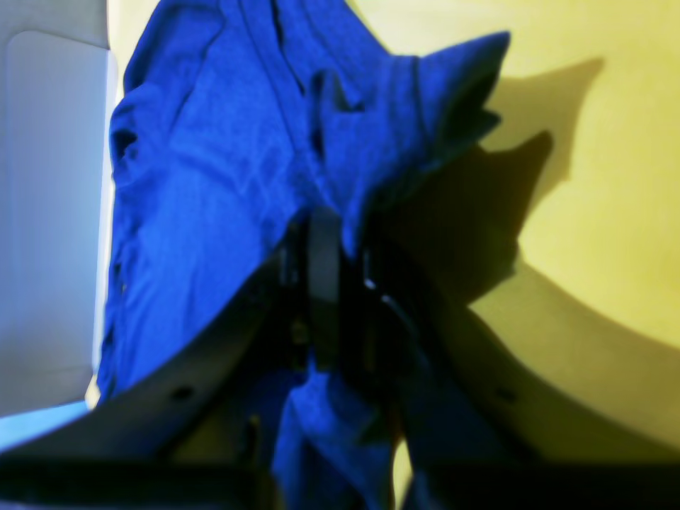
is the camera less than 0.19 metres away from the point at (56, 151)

No

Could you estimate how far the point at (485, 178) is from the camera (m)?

0.115 metres

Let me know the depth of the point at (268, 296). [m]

0.088 metres

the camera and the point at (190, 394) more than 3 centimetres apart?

Yes

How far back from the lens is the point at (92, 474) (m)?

0.040 metres

